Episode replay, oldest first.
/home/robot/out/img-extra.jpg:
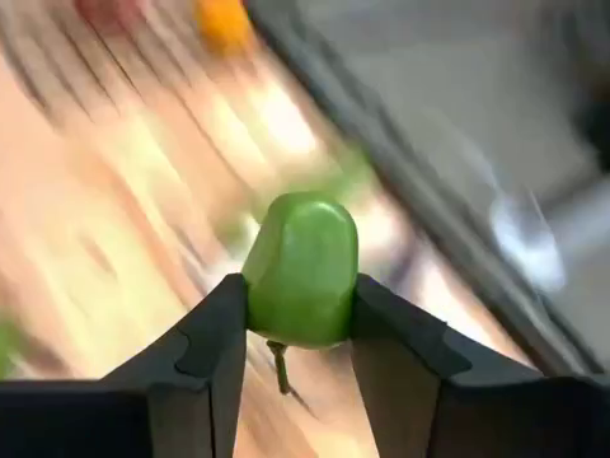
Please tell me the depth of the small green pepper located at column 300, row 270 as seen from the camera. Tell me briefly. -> 93 mm or so.
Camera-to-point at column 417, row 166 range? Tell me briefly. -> About 444 mm from the camera.
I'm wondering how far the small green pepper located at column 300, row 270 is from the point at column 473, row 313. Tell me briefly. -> About 350 mm, straight-line.
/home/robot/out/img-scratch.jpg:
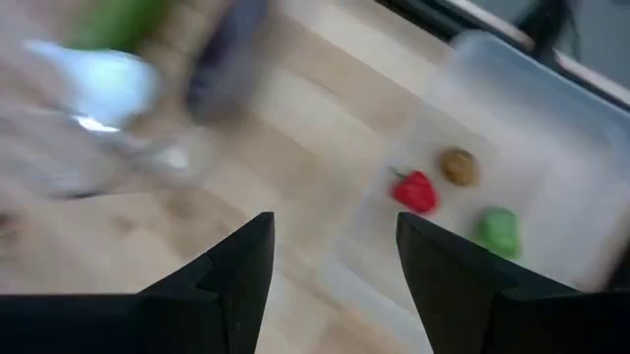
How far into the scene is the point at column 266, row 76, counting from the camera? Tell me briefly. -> Depth: 271 mm.
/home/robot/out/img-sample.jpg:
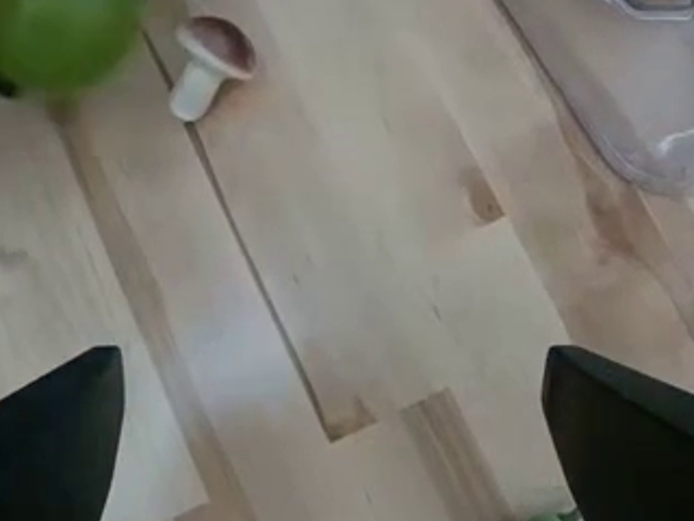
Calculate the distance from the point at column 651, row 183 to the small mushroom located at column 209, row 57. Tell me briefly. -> Roughly 156 mm in a straight line.
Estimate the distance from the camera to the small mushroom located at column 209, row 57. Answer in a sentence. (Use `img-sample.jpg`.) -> That's 232 mm.
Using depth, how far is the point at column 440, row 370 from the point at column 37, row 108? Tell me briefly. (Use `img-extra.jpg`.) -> Just about 400 mm.
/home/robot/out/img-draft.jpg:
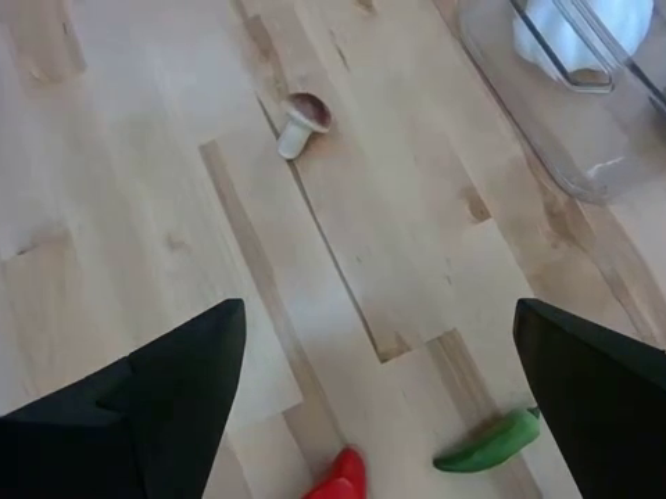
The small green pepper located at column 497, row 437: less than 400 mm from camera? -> yes
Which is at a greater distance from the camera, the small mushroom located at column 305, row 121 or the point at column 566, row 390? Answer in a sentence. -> The farther one is the small mushroom located at column 305, row 121.
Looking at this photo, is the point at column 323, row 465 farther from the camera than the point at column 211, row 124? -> no
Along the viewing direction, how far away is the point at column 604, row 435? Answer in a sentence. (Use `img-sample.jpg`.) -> I'd estimate 98 mm.
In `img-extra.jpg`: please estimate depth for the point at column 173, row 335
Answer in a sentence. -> That's 70 mm.
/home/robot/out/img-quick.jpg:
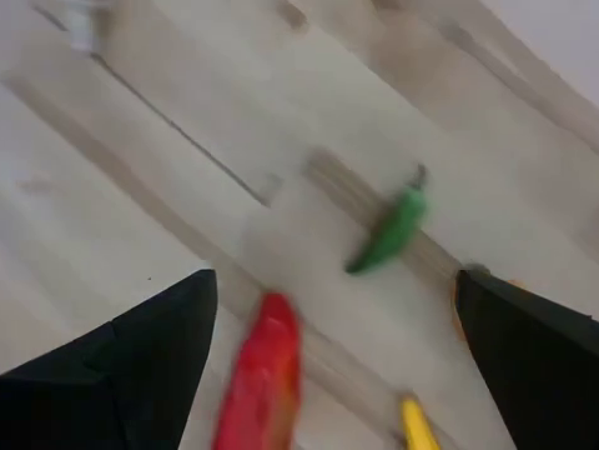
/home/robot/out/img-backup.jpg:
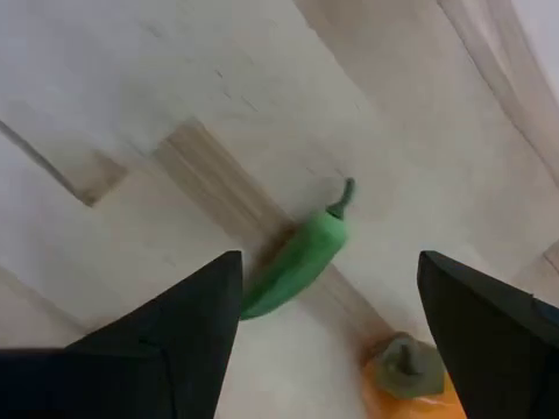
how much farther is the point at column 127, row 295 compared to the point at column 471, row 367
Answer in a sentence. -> I'd say 47 mm.
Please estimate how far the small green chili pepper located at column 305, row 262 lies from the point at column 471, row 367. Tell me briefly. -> About 56 mm.
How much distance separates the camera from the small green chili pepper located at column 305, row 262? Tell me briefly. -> About 122 mm from the camera.
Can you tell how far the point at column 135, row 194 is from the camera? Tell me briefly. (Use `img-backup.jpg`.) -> Roughly 121 mm from the viewpoint.
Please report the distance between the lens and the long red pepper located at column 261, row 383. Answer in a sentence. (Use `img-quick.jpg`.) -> It's about 190 mm away.
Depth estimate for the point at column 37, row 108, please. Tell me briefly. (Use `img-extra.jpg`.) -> Roughly 343 mm from the viewpoint.
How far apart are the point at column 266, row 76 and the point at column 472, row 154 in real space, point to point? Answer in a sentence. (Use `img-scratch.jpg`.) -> It's about 181 mm.
